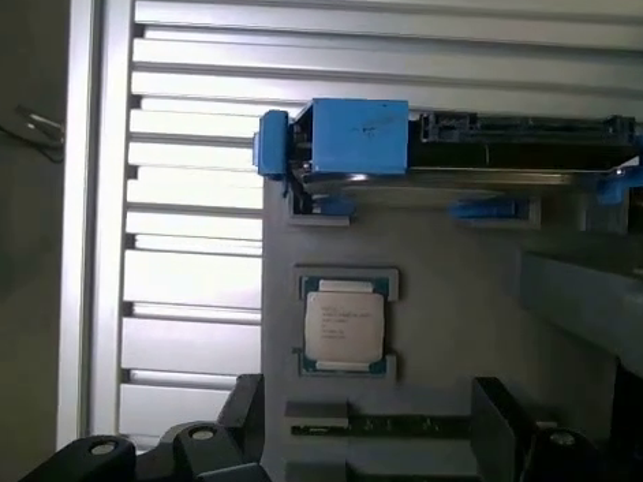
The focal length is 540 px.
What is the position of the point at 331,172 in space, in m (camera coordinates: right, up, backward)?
(0.003, 0.019, -0.146)

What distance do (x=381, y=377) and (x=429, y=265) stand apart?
2.63 inches

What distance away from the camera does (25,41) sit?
1.09 m

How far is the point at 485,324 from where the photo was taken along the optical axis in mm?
300

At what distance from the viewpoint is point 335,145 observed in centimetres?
14.5

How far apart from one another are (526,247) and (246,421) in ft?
0.74

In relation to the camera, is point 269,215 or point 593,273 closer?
point 593,273

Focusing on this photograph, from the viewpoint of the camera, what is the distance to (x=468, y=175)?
0.15m

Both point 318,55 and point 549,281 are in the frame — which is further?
point 318,55

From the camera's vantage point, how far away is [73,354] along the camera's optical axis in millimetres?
312

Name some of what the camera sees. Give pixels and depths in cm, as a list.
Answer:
- cpu (348, 325): 28.9 cm

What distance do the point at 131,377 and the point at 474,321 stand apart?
0.20m

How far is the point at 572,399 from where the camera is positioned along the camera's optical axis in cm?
29.9

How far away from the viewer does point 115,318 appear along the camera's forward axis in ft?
1.02

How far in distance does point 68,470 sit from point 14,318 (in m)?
1.23

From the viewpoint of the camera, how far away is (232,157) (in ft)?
1.01

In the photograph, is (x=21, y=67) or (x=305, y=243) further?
(x=21, y=67)

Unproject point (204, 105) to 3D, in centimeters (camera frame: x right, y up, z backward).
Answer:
(-6.7, 7.7, -30.6)
